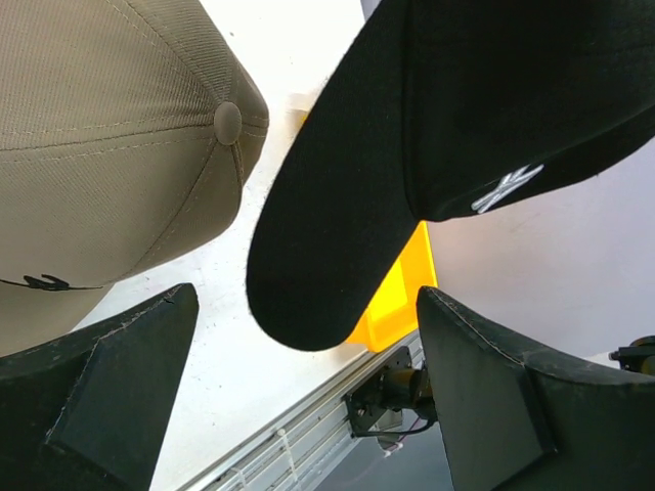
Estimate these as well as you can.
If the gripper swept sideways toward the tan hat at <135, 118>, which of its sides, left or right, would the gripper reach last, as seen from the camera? left
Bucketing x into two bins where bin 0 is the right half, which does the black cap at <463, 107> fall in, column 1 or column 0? column 0
